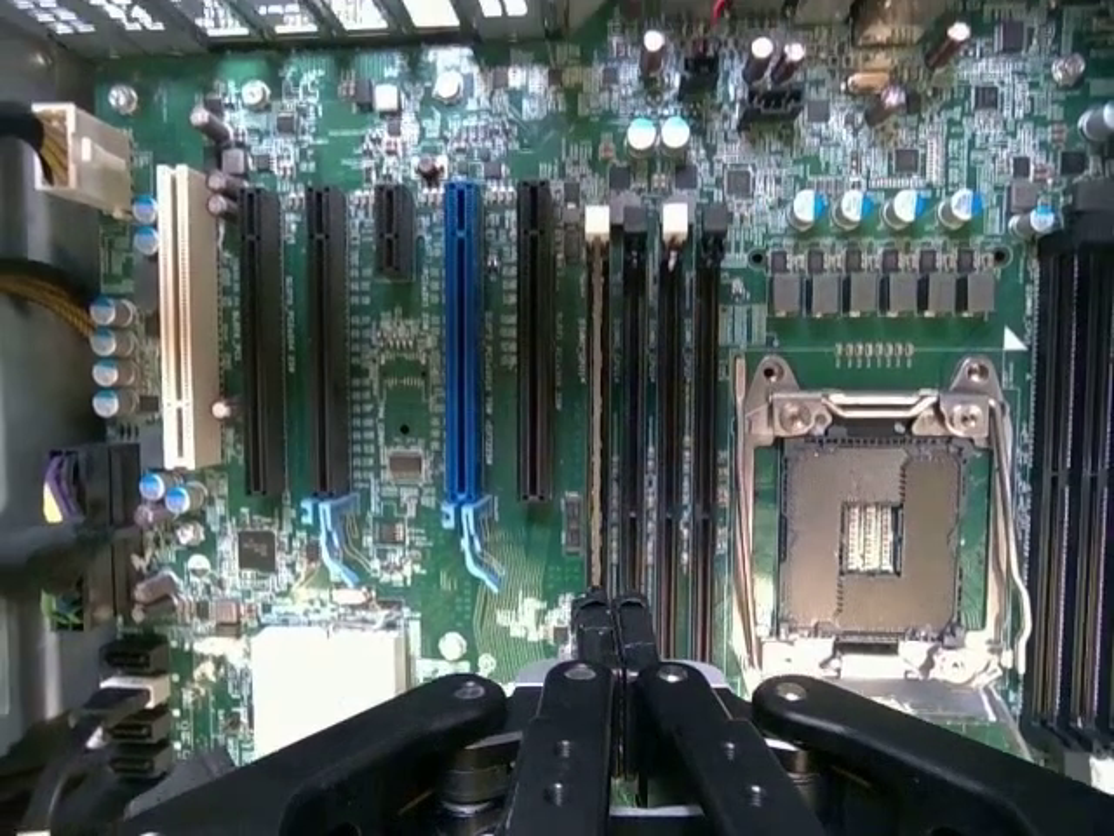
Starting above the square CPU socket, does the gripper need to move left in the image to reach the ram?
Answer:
yes
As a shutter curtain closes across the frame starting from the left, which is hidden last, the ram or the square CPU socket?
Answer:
the square CPU socket
